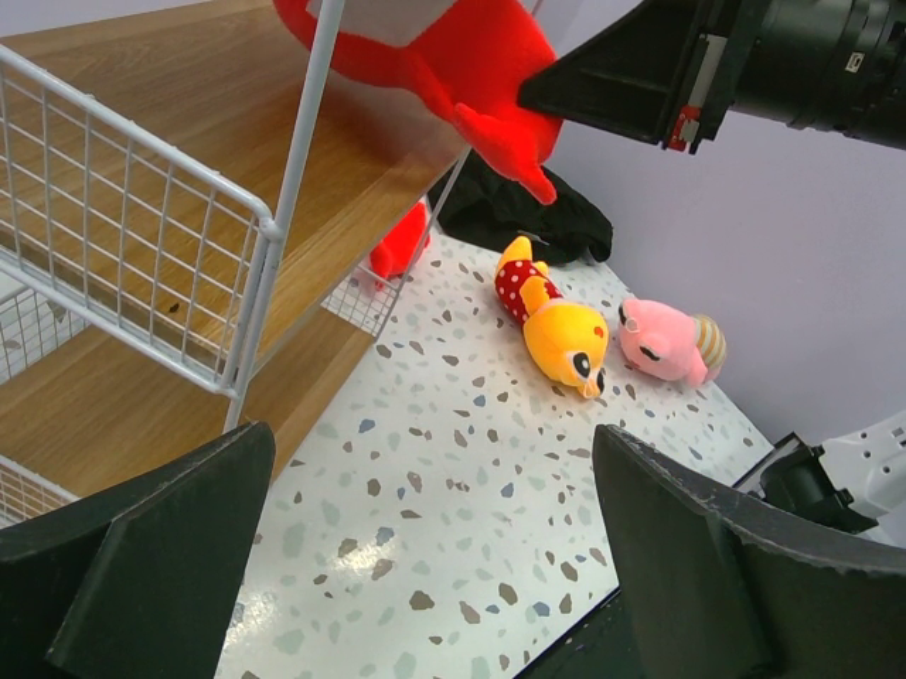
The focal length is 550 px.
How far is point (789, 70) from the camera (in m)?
0.233
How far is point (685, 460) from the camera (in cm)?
66.7
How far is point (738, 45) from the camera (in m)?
0.228
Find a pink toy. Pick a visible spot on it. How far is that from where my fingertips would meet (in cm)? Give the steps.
Where the fingertips would meet: at (431, 435), depth ≈ 14.8 cm
Pink toy: at (671, 345), depth ≈ 69.1 cm
Forward = object depth - fingertip depth = 69.1 - 14.8 = 54.3 cm
Right of the fingertips ≈ 27.1 cm
Down from the fingertips ≈ -2.2 cm
Total distance = sqrt(forward^2 + right^2 + down^2) = sqrt(54.3^2 + 27.1^2 + (-2.2)^2) = 60.7 cm
